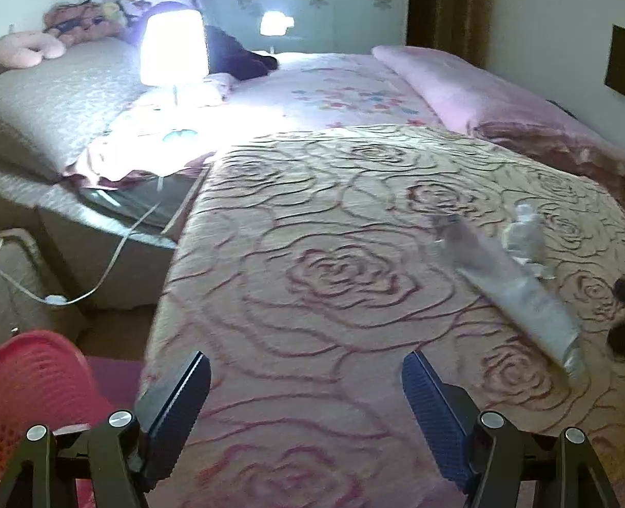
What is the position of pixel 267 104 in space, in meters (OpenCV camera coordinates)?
(-0.142, -0.486, 0.944)

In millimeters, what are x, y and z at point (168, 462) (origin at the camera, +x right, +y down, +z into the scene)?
(-39, 55, 65)

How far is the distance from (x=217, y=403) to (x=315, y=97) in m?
1.075

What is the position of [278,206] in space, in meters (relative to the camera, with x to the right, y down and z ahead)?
(-0.027, -0.039, 0.252)

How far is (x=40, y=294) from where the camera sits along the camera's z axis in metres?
0.622

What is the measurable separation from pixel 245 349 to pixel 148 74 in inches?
29.05

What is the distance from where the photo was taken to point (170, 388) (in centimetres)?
8.3

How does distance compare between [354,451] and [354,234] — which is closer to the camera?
[354,451]

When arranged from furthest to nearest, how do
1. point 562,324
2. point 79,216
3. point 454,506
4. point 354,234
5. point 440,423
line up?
point 79,216 > point 354,234 > point 562,324 > point 454,506 > point 440,423

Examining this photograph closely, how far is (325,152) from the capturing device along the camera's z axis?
0.328 metres

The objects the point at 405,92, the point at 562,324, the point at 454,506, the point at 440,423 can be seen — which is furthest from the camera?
the point at 405,92

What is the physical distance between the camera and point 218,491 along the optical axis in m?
0.103

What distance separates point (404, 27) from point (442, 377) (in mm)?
3841

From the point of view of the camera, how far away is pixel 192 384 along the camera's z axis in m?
0.092

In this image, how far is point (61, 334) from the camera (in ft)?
2.292

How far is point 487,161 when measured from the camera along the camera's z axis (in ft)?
1.148

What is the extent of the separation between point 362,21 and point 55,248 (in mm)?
3527

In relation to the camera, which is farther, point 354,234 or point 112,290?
point 112,290

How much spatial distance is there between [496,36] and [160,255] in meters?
3.837

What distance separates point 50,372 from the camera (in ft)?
0.754

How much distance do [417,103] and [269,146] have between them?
0.883 metres

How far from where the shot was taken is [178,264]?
0.666ft

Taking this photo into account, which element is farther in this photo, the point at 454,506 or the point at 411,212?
the point at 411,212
